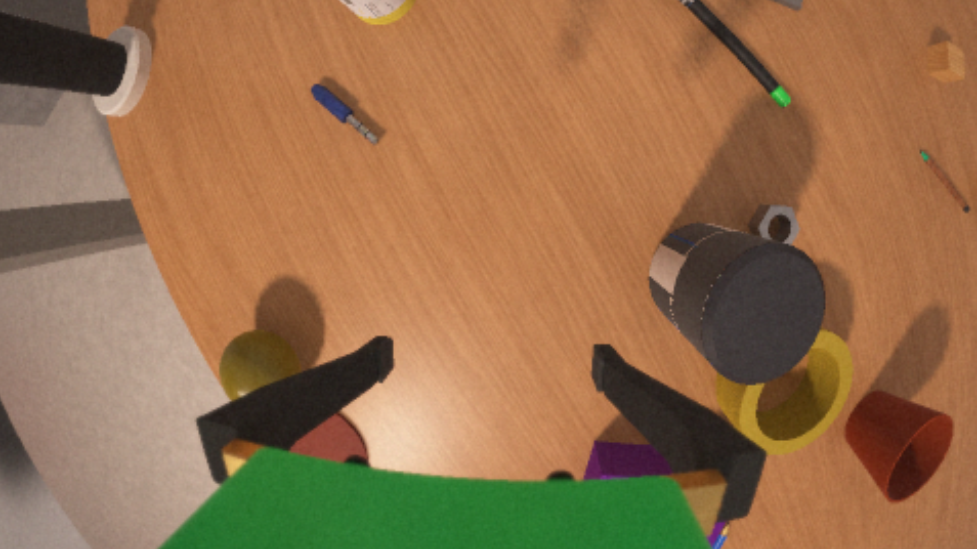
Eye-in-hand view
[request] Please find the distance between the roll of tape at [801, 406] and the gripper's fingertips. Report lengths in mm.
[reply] 293 millimeters
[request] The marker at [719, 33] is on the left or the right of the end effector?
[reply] Right
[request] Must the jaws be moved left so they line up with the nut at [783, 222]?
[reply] No
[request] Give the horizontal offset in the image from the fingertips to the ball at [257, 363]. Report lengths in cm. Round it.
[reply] Left: 17 centimeters
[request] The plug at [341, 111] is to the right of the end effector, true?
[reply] No
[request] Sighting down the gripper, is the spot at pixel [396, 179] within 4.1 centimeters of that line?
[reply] No
